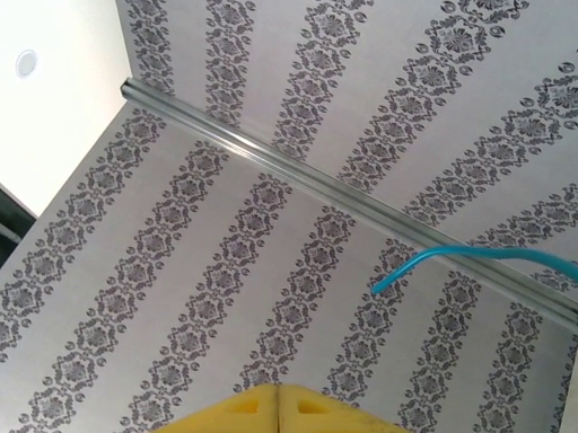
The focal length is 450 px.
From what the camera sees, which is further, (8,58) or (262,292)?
(8,58)

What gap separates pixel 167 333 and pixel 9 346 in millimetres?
243

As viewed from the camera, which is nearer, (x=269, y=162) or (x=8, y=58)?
(x=269, y=162)

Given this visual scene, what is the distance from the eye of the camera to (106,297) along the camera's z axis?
72.1 cm

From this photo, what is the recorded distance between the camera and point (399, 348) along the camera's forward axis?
778 mm

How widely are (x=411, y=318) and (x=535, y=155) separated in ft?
1.178

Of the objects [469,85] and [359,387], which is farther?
[359,387]

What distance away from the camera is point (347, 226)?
0.840m

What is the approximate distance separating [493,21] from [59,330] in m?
0.726

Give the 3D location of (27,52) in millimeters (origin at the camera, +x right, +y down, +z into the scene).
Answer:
(-1203, -755, 2033)

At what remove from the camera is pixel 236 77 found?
2.321 ft

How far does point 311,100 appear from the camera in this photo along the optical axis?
67.8cm

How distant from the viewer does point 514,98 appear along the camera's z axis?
1.710ft

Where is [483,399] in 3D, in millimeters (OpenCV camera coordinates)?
(344, 324, 772)

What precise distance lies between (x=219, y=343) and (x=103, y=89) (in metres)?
2.268

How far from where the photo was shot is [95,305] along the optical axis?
71.4 centimetres

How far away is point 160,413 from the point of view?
0.675 metres
